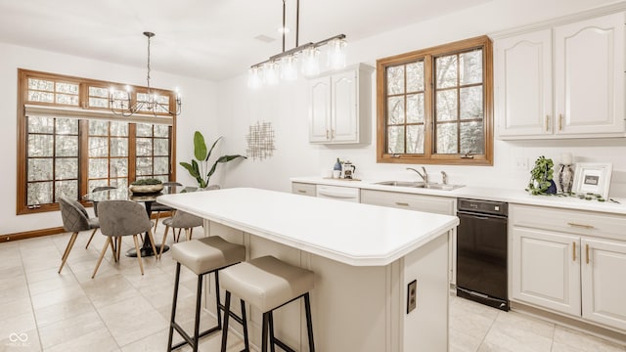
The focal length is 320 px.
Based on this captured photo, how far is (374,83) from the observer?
13.4 feet

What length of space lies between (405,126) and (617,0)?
2.02 meters

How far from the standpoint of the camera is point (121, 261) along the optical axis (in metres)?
3.83

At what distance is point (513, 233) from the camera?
2.53 m

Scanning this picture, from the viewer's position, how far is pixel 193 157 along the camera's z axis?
21.4 feet

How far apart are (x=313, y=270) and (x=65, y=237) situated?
195 inches

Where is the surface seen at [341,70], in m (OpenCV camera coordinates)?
(0.36, -1.32, 4.02)

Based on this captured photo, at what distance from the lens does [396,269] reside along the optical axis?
1.42m

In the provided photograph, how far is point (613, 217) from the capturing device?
2107 millimetres

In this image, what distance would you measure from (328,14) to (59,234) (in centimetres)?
518

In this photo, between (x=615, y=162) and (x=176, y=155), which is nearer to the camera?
(x=615, y=162)

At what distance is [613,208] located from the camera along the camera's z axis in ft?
6.85

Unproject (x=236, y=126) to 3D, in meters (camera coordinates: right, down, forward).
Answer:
(-1.52, -0.98, 6.37)

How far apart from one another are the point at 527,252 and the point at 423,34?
8.29 ft

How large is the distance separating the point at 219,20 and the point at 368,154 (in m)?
2.40

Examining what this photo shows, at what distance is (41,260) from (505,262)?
4.97 meters

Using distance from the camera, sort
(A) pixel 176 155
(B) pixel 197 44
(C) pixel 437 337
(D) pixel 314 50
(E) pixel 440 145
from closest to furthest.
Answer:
(C) pixel 437 337 < (D) pixel 314 50 < (E) pixel 440 145 < (B) pixel 197 44 < (A) pixel 176 155

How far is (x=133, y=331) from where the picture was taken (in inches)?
92.5

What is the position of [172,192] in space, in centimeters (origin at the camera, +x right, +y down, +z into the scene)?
(-188, 22, 429)

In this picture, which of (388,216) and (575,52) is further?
(575,52)

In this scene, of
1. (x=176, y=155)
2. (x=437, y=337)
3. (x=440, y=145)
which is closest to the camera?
(x=437, y=337)

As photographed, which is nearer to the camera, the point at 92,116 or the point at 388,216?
the point at 388,216

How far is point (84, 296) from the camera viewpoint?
2.91 metres
